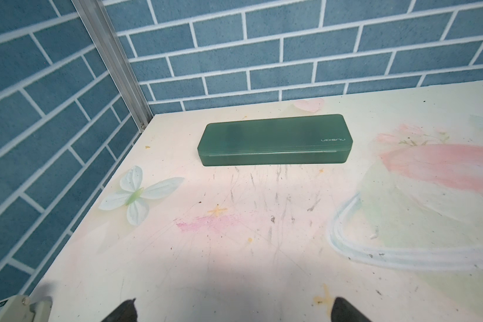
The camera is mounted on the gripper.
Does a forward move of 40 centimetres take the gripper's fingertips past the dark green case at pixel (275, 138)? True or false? True.
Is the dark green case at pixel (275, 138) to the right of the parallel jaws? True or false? True.
